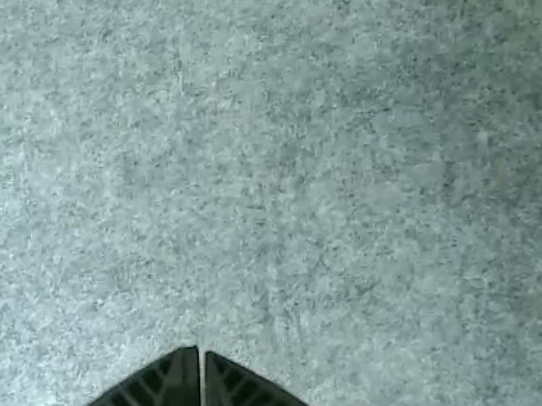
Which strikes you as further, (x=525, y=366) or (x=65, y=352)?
(x=65, y=352)

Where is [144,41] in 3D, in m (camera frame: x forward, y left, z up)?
(0.280, 0.055, 0.070)

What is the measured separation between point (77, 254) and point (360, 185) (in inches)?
5.09

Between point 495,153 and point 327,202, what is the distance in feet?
0.225

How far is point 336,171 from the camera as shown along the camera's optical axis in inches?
10.53

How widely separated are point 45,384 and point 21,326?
2.9 cm

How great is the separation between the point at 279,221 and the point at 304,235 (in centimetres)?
1.2

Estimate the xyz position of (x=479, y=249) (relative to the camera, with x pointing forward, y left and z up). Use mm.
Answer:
(259, -84, -19)

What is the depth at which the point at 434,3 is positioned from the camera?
265 mm

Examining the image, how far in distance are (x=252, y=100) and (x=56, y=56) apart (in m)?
0.092

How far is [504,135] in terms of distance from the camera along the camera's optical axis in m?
0.259

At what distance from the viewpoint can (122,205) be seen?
28.0 centimetres

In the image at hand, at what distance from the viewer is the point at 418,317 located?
262 millimetres

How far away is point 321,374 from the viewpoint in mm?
266

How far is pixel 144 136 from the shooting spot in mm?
279

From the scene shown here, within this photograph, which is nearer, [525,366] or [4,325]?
[525,366]

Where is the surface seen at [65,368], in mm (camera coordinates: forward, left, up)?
(282, 95, -76)

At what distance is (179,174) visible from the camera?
10.88 inches

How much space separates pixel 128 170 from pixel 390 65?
11.9 cm

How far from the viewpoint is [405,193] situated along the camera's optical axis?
264 millimetres

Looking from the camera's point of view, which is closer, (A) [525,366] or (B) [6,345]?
(A) [525,366]
